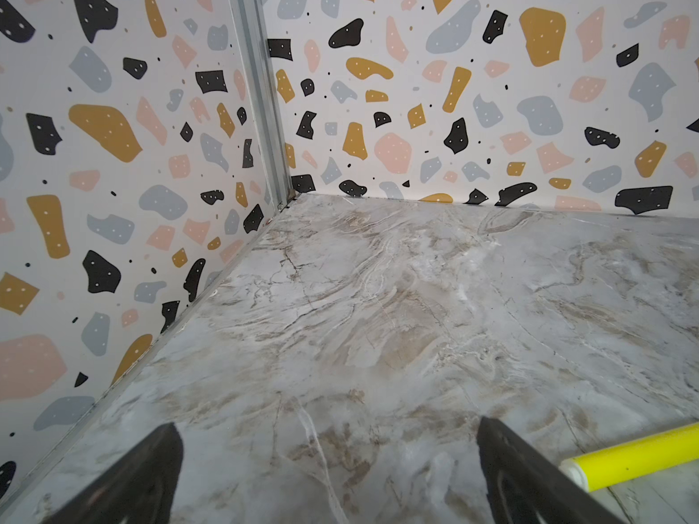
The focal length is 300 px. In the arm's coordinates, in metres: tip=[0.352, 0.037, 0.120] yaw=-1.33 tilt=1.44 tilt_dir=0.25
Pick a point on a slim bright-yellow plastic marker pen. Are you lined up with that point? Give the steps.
Slim bright-yellow plastic marker pen: pixel (625, 461)
Going straight down, the gripper lands: below the picture
Error right in the picture ≈ 0.158 m
Error up in the picture ≈ 0.031 m
Picture right, in the arm's axes = (cos(yaw), sin(yaw)) = (cos(-1.33), sin(-1.33)) = (0.238, -0.971)
Picture up, in the arm's axes = (-sin(yaw), cos(yaw)) = (0.971, 0.238)
Move = error right × picture right + error up × picture up = 0.158 × (0.238, -0.971) + 0.031 × (0.971, 0.238) = (0.068, -0.146) m
Target = tip + move = (0.352, 0.037) + (0.068, -0.146) = (0.420, -0.109) m
Distance to move = √(0.068² + (-0.146)²) = 0.161 m
Lined up (within 0.02 m)? 0.161 ≥ 0.02, so no
